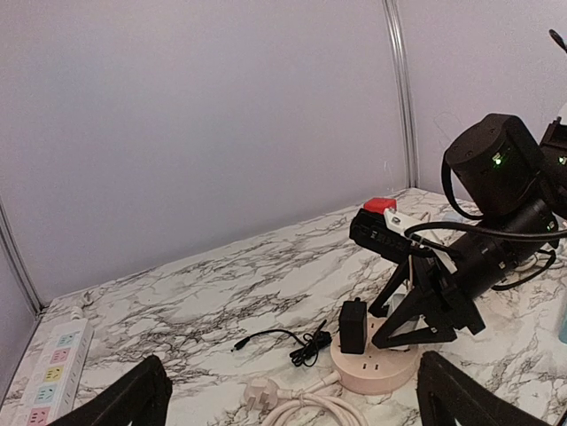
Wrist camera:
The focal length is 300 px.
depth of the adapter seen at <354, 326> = 28.3 cm
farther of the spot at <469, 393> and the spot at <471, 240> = the spot at <471, 240>
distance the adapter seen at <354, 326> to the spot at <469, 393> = 23.2 cm
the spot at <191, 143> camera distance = 66.7 cm
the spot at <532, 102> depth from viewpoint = 50.6 cm
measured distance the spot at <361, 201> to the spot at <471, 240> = 68.2 cm
